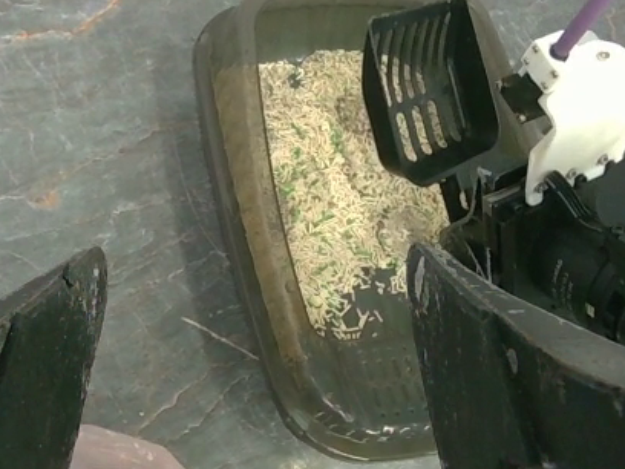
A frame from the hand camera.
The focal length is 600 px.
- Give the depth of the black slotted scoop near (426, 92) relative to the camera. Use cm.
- approx. 43.0 cm
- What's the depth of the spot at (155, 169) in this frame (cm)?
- approx. 46.8 cm
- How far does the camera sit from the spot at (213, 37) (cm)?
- approx. 43.4 cm
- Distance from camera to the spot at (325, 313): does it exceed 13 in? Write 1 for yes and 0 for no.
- 1
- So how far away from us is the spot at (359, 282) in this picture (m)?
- approx. 0.486 m
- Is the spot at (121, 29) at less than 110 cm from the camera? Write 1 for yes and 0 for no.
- 1
